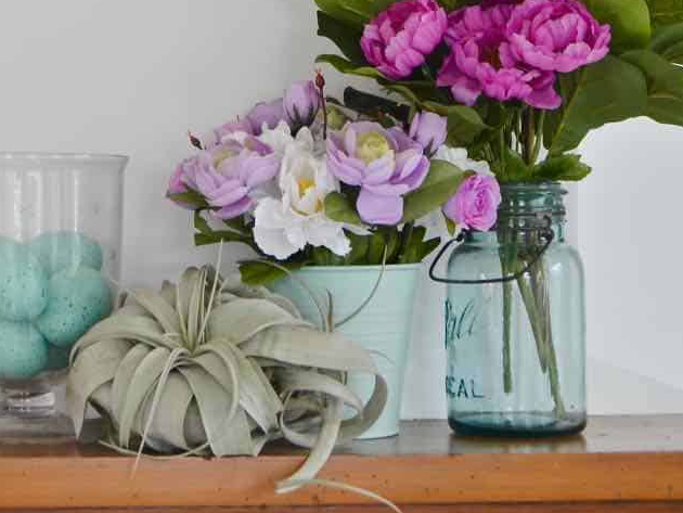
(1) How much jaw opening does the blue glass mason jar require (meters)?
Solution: about 0.10 meters
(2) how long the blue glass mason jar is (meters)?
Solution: about 0.17 meters
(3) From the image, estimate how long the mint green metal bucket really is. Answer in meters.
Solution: about 0.12 meters
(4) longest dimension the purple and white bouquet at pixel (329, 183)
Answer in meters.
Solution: about 0.22 meters
